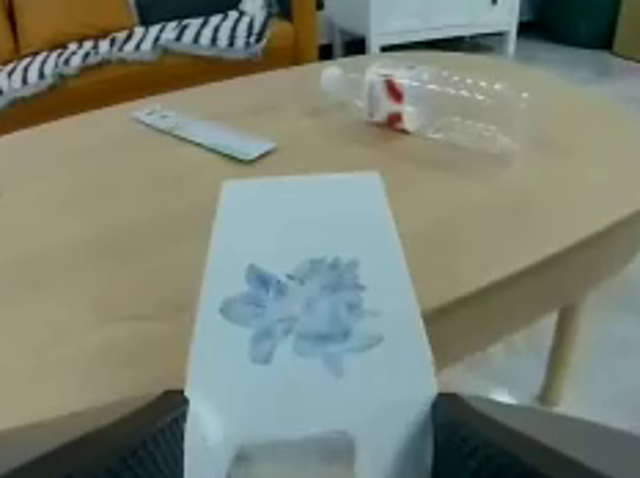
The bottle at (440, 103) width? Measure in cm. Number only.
6.5
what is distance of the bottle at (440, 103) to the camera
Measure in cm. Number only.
36.5
